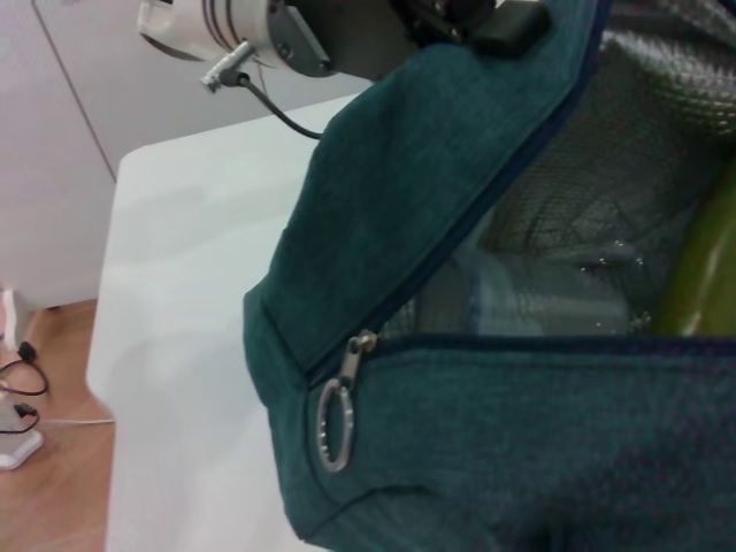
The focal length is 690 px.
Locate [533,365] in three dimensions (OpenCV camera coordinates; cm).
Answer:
(4.3, 2.4, 19.0)

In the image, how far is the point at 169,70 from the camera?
1511mm

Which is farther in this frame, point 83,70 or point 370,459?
point 83,70

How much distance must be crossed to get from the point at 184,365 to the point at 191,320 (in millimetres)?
47

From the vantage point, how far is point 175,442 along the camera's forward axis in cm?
41.6

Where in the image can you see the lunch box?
(500, 301)

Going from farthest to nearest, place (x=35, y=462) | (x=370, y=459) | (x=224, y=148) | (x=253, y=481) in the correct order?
(x=35, y=462) > (x=224, y=148) > (x=253, y=481) > (x=370, y=459)

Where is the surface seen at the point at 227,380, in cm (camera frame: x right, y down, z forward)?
(-9.6, 6.6, 45.2)

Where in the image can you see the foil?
(676, 94)

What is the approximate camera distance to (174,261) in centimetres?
57.2

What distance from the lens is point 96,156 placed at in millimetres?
1594

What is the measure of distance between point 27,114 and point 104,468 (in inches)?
30.15

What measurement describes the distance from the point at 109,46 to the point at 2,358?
0.816 m

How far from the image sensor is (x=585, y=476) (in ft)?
0.574

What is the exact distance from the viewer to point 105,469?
1397mm

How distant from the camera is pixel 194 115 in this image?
157.7cm

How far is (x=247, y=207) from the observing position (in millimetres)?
627

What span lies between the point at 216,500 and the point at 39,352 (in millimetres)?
1545
